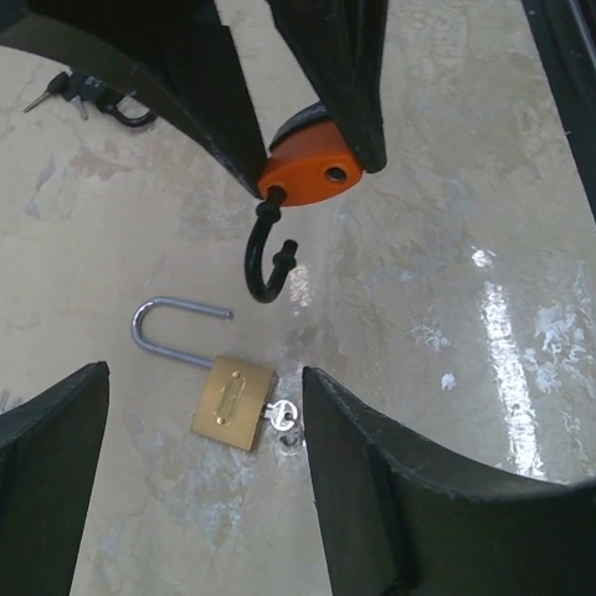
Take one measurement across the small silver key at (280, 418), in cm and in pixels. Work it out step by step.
Actual size: about 2.0 cm
Edges: (280, 400), (280, 431)
Apparent size = 431 - 400 = 31 px
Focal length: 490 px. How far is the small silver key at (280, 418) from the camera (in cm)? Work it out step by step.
Depth = focal length * actual size / apparent size = 490 * 2.0 / 31 = 31.6 cm
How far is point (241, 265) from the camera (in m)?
0.38
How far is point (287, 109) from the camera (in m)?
0.42
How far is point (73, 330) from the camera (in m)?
0.41
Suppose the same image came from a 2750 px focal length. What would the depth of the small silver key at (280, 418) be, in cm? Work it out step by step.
Depth = focal length * actual size / apparent size = 2750 * 2.0 / 31 = 177.4 cm
